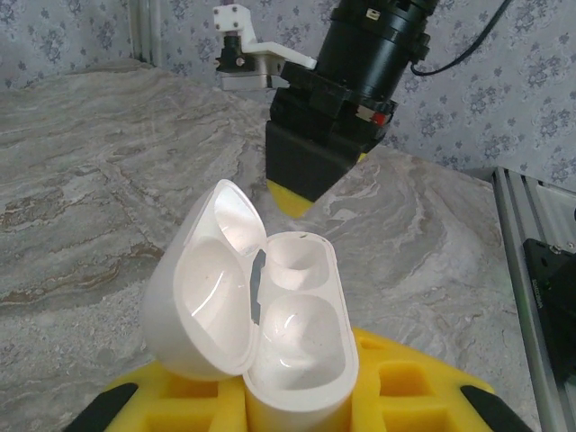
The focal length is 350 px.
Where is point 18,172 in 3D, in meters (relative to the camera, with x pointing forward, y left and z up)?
(0.370, 0.290, 0.047)

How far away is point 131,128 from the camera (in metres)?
0.482

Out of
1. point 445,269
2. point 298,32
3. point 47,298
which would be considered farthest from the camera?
point 298,32

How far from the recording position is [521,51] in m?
0.528

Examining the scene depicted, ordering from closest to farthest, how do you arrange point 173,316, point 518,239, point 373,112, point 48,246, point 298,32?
point 173,316 < point 373,112 < point 48,246 < point 518,239 < point 298,32

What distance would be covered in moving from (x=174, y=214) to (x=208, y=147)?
0.483 feet

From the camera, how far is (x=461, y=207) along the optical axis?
0.494 m

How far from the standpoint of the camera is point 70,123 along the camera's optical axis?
18.06 inches

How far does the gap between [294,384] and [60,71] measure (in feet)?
2.314

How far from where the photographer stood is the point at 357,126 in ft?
0.717

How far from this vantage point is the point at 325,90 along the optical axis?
0.200m

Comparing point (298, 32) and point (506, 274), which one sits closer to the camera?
point (506, 274)

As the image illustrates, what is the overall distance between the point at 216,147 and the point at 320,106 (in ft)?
1.015

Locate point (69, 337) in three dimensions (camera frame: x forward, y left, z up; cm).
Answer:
(25.1, 16.0, -8.6)

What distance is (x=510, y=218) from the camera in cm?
50.1

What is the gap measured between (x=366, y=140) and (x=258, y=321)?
0.174 m

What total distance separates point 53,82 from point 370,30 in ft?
1.774

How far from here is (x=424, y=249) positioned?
407 millimetres

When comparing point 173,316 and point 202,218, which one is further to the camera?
point 202,218

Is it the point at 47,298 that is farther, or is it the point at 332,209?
the point at 332,209

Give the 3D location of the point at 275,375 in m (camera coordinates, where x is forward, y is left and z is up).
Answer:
(0.064, 0.003, -0.029)

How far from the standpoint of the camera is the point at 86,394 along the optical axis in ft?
0.739

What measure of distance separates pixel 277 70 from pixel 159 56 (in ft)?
2.014
